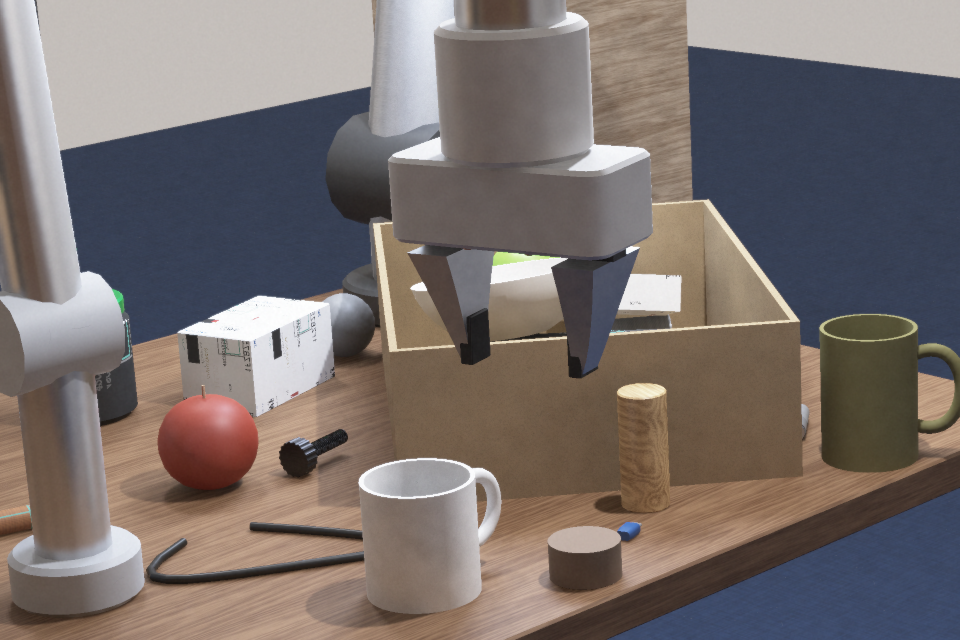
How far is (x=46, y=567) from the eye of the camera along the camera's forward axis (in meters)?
1.564

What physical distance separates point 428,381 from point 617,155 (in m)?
0.629

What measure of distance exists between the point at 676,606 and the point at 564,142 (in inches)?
23.04

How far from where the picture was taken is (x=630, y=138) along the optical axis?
3.615 meters

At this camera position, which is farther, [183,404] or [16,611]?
[183,404]

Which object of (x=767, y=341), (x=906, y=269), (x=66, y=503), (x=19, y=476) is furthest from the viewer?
(x=906, y=269)

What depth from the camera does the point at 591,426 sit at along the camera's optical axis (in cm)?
172.9

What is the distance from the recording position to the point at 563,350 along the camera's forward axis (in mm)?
1712

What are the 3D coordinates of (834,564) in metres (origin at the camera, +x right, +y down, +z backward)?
(0.517, 0.356, -3.436)

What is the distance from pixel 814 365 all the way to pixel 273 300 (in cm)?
47.1

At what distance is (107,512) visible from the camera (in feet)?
5.216

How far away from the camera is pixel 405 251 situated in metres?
2.089

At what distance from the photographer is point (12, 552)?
1.594m

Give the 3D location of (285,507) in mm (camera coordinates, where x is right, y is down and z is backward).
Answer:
(-144, 139, -1749)

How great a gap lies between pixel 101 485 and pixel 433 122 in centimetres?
69.7

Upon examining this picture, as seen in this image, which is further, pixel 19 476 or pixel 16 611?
pixel 19 476

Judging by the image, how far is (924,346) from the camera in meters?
1.750
